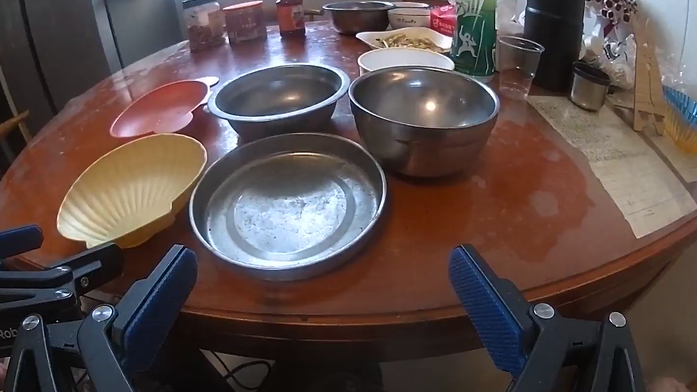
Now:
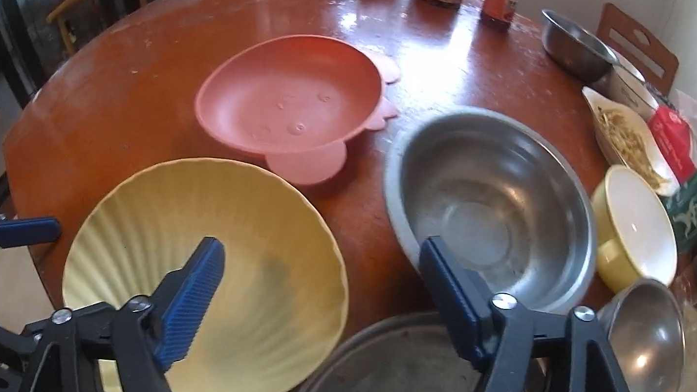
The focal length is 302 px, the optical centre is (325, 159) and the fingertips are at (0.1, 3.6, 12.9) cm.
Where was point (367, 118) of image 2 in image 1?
[201, 100]
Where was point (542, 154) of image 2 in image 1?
[305, 69]
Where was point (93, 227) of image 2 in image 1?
[69, 200]
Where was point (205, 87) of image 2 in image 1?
[112, 126]
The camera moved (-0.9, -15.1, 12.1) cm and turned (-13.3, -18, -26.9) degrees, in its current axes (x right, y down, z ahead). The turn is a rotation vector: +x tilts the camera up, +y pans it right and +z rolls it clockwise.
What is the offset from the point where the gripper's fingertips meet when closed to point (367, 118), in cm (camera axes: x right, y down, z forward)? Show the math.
Same point in image 1: (201, 100)
Lens distortion: too large to triangulate
Depth ≈ 20.0 cm
Right of the camera = (x − centre x) × depth ÷ focal length = (367 − 325) × 20.0 ÷ 302 = 2.8 cm
Down from the camera = (y − centre y) × depth ÷ focal length = (118 − 159) × 20.0 ÷ 302 = -2.7 cm
From the fingertips = (right, down, depth) − fingertips = (2.8, -2.7, 20.0) − (0.1, 3.6, 12.9) = (2.7, -6.3, 7.1) cm
Is that point where the fingertips would close? no
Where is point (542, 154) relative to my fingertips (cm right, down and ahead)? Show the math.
Same point in image 1: (305, 69)
Lens distortion: large, but it has little effect on this depth
Without the rotation = (305, 69) rotated by (13.3, 18, 26.9) degrees = (471, 5)
Shift in y = 5 − 154 = -149 px
Pixels from centre = 5 − 159 = -154 px
Depth = (focal length × move down − pixels from centre × move ahead) ÷ shift = (302 × (-15.1) − (-154) × 12.1) ÷ (-149) = (-4560.2 − (-1863.4)) ÷ (-149) = -2696.8 ÷ (-149) = 18.1 cm
Right of the camera ≈ 16.0 cm
Down from the camera ≈ -0.4 cm
From the fingertips = (right, down, depth) − fingertips = (16.0, -0.4, 18.1) − (0.1, 3.6, 12.9) = (15.9, -4.0, 5.2) cm
Is that point where the fingertips would close? no
